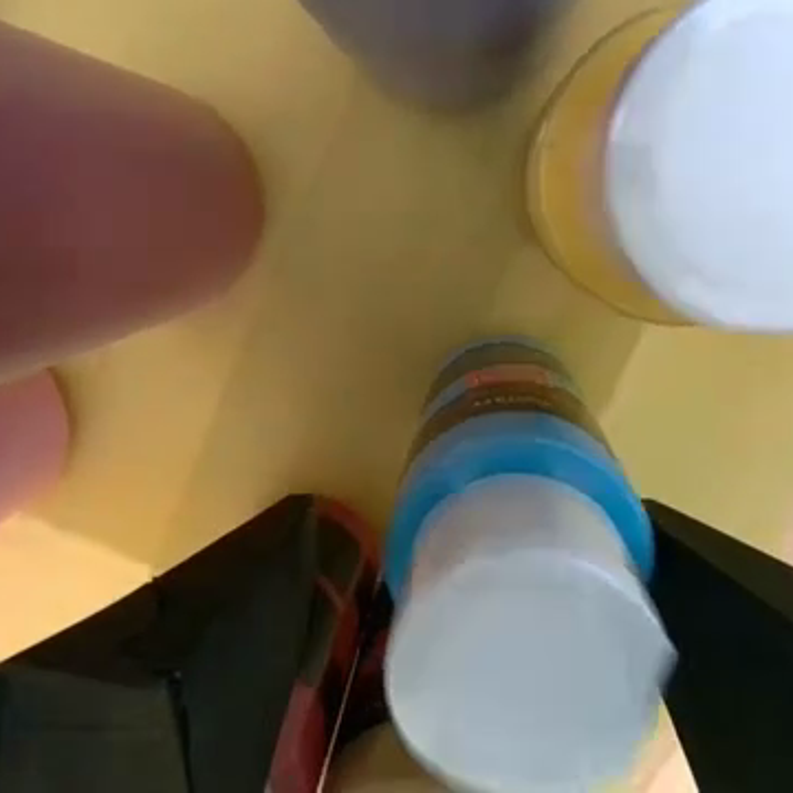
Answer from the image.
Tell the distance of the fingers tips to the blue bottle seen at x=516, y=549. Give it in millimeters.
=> It's 47 mm.
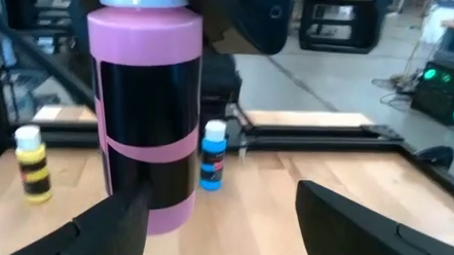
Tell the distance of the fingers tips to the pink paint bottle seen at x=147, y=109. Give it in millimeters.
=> It's 39 mm.
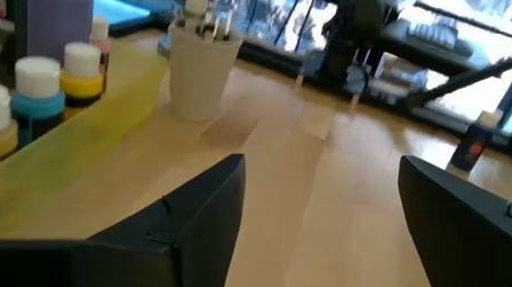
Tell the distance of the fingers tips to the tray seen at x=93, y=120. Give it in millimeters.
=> It's 258 mm.
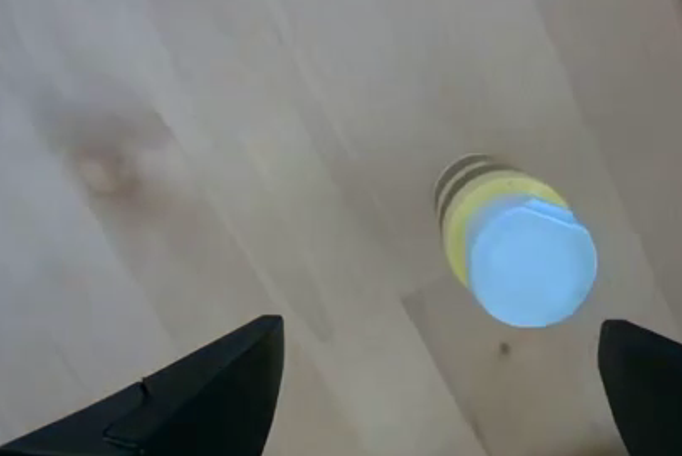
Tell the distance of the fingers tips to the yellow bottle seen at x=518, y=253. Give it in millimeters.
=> It's 24 mm.
